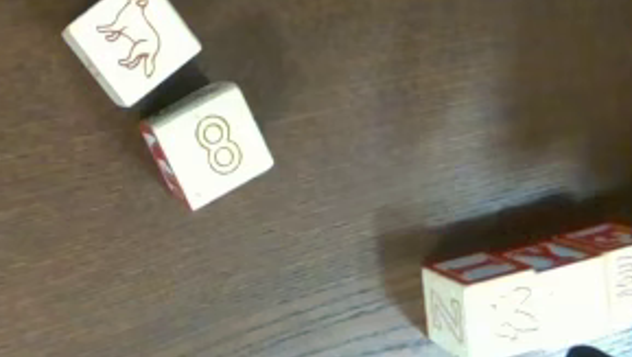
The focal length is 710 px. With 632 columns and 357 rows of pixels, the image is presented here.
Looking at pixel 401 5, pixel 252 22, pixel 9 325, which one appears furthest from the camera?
pixel 401 5

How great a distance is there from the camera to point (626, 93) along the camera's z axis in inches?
12.52

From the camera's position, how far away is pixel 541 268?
277 millimetres

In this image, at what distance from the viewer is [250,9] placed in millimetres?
250

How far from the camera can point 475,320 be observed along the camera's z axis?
0.265m

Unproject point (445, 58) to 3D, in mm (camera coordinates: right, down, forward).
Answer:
(49, -47, 282)

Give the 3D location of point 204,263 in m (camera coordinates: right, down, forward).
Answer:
(-0.041, 0.030, 0.255)

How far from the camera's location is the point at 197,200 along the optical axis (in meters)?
0.220

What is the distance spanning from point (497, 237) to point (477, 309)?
0.151 ft

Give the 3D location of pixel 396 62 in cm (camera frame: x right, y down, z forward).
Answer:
(3.0, -4.4, 27.4)

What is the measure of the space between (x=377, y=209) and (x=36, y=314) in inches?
5.15

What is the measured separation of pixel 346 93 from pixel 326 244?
0.057 meters

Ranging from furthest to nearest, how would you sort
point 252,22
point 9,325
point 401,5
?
point 401,5
point 252,22
point 9,325

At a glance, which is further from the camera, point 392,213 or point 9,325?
point 392,213

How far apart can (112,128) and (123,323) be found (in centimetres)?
6.9

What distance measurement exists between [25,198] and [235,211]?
7.4cm

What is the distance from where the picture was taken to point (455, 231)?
29.4 centimetres

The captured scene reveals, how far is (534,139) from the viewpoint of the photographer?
0.993ft

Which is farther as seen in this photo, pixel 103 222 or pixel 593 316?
pixel 593 316

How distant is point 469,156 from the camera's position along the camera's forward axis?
0.957 feet

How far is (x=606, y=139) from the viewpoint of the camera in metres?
0.317

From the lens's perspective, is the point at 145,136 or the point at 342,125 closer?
the point at 145,136

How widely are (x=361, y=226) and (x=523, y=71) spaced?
0.301 ft
